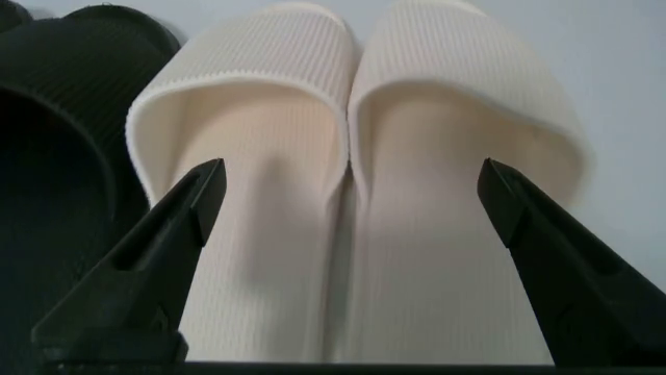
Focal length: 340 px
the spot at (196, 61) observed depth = 13.9 cm
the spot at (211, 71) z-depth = 13.2 cm
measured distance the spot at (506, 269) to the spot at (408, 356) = 6.1 cm
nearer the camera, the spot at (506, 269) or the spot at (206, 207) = The spot at (206, 207)
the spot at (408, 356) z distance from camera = 13.9 cm
